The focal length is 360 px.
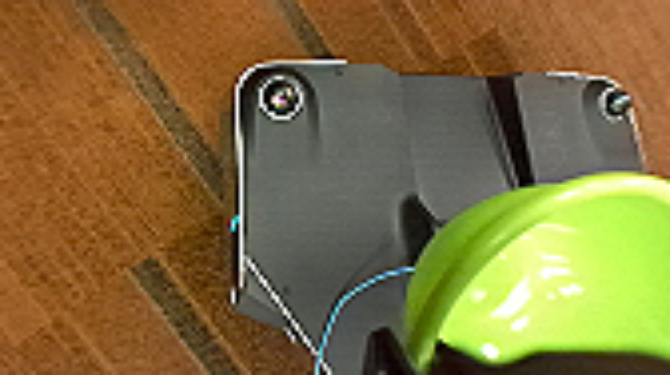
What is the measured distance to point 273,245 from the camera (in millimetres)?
424

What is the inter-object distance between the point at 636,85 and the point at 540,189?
4.023 feet

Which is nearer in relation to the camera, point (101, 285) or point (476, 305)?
point (476, 305)

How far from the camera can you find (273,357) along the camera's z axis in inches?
27.82

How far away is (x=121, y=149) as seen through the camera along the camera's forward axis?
66.8 centimetres

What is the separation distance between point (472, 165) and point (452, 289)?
1.559 feet

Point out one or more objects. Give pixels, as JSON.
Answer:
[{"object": "green bowl", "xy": [544, 265]}]

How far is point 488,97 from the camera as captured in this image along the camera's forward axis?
1.915 feet

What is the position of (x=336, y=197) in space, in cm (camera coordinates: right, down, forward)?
(0.3, 1.3, 47.1)

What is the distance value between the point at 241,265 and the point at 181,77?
1.525 feet

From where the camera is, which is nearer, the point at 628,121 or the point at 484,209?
the point at 484,209

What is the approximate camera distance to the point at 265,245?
421 mm

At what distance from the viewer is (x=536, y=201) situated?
11.2cm

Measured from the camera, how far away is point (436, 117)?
1.809 feet

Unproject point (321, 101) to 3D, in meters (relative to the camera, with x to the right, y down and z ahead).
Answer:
(-0.018, -0.114, 0.481)

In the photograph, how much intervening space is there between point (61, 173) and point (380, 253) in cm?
58.6

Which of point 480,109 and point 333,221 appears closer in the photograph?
point 333,221

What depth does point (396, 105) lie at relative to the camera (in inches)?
20.47
